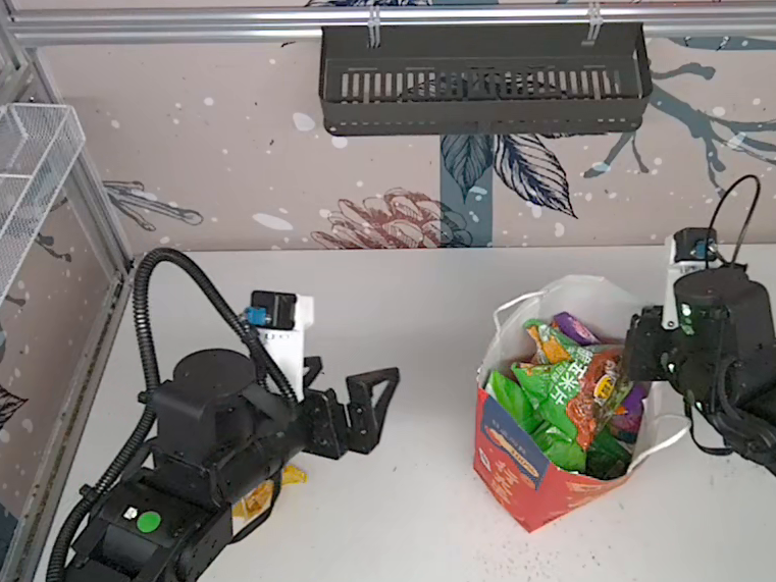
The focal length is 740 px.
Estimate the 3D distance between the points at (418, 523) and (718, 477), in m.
0.397
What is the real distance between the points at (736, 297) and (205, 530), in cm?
41.8
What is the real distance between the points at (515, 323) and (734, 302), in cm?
27.6
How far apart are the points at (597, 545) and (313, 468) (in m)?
0.375
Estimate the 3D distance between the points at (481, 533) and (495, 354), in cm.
27.6
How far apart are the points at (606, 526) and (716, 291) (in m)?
0.458
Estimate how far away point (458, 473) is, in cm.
96.6
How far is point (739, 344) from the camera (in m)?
0.557
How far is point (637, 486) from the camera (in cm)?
96.4
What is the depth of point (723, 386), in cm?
56.1
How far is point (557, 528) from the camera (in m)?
0.923
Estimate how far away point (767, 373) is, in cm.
57.6
